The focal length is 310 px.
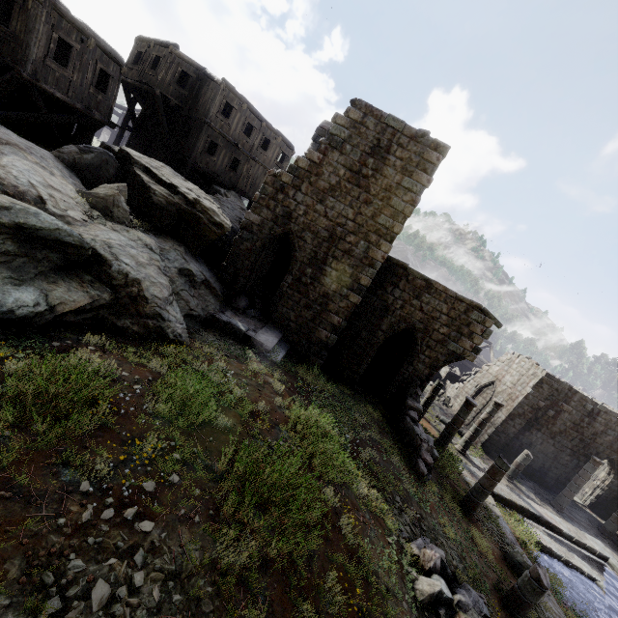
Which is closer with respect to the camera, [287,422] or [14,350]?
[14,350]

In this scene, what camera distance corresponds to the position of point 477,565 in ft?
29.5

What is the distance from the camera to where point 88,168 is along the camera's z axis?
39.0ft

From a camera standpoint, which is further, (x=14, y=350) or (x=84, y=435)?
(x=14, y=350)

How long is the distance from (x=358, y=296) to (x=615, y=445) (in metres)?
22.5

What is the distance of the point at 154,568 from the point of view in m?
3.51

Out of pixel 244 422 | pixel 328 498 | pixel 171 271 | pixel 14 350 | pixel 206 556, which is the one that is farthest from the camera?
pixel 171 271

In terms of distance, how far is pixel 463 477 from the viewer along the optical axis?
15.7m

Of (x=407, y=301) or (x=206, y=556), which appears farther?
(x=407, y=301)

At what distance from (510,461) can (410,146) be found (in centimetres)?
2222

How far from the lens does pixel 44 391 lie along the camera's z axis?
14.3 feet

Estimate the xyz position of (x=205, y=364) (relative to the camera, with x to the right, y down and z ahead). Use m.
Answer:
(-2.83, 1.52, 8.44)

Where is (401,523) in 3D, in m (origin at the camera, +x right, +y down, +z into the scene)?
(2.36, 5.49, 7.90)

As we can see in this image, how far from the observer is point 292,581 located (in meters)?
4.36

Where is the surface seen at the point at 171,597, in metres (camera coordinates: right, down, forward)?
(-1.51, 3.17, 3.40)

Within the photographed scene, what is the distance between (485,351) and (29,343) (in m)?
84.5

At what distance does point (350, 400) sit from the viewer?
43.2 feet

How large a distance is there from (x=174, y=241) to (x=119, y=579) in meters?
10.6

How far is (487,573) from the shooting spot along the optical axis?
9102mm

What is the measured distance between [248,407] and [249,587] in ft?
11.9

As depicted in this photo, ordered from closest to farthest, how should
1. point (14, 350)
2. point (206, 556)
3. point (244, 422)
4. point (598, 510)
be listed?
1. point (206, 556)
2. point (14, 350)
3. point (244, 422)
4. point (598, 510)

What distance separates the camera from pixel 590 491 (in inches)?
867

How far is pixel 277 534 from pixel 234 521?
0.68 metres
